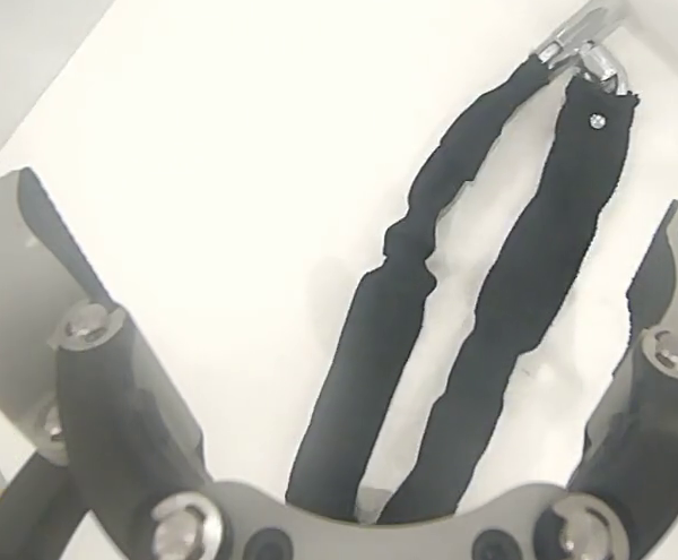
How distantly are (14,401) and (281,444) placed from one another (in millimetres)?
234

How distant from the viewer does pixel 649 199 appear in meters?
0.242

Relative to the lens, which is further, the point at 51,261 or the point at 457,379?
the point at 457,379

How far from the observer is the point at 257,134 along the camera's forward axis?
323 mm

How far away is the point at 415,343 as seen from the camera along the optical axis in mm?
286

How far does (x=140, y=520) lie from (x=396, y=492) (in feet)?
0.730

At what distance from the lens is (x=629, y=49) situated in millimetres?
244

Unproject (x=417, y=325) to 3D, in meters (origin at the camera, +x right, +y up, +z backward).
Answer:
(0.040, -0.023, -0.280)

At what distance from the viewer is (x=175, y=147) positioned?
34.4 centimetres

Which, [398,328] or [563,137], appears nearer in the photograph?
[563,137]

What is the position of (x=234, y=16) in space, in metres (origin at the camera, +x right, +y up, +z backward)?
(-0.069, 0.167, -0.330)

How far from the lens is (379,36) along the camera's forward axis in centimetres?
29.4

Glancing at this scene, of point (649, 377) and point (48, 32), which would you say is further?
point (48, 32)

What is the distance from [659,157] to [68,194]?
36.3 cm

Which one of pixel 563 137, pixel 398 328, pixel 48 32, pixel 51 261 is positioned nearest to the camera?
pixel 51 261

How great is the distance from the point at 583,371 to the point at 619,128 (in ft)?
0.380

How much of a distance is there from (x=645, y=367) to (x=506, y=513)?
3.5 cm

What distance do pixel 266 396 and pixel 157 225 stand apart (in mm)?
126

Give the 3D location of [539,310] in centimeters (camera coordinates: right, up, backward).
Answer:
(9.2, -1.4, -24.8)

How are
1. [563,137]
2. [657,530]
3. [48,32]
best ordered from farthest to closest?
1. [48,32]
2. [563,137]
3. [657,530]

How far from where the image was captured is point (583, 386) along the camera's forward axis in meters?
0.253

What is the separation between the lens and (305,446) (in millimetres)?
285

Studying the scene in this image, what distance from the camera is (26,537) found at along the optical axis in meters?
0.086
